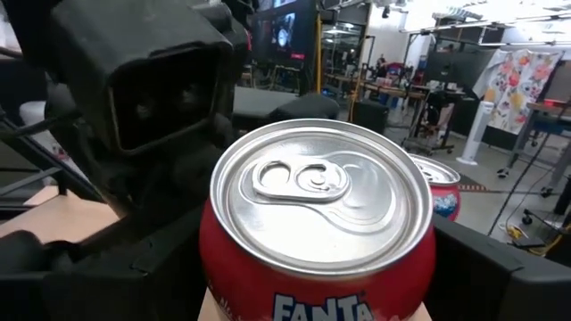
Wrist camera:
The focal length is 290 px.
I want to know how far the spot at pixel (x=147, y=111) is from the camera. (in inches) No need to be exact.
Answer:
4
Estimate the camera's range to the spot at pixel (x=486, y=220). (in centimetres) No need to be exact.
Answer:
236
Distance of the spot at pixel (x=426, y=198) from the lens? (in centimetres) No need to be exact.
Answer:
7
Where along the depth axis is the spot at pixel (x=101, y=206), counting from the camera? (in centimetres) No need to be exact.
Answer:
31
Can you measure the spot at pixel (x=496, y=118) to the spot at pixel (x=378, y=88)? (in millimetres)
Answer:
1424
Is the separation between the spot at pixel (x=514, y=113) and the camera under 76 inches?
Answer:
No.
